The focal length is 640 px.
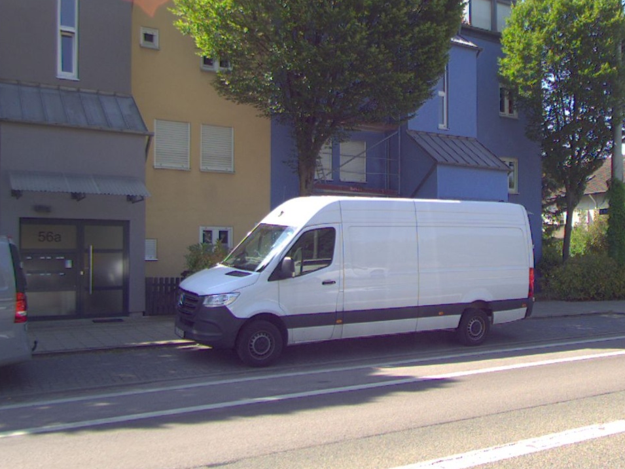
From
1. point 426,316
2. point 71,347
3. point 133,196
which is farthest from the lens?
point 133,196

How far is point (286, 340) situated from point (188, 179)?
29.1 feet

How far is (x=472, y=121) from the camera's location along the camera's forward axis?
70.0 ft

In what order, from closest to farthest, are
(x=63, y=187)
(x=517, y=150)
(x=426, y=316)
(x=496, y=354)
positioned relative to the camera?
(x=496, y=354), (x=426, y=316), (x=63, y=187), (x=517, y=150)

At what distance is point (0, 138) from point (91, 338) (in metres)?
5.29

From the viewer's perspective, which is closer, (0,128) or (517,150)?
(0,128)

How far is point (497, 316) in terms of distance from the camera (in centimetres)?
1228

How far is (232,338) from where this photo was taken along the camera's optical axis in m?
9.85

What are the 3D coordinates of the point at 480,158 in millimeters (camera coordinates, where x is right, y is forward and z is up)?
(5209, 19687, 2266)

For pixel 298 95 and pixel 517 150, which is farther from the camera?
pixel 517 150

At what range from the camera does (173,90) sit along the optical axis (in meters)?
17.8

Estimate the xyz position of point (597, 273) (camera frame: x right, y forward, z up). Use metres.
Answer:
(9.09, 19.96, -1.20)

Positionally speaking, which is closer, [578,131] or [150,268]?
[150,268]

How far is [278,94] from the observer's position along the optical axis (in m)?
15.4

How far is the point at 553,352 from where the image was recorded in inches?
388

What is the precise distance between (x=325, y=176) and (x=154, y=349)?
10.3 metres

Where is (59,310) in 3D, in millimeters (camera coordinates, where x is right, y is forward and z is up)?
(-5308, 14024, -1542)

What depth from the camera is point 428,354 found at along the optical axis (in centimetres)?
1025

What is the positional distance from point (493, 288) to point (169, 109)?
1012cm

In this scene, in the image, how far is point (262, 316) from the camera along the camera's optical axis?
396 inches

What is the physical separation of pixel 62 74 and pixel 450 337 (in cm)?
1053

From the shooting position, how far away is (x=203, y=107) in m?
18.1

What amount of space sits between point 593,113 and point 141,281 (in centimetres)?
1543
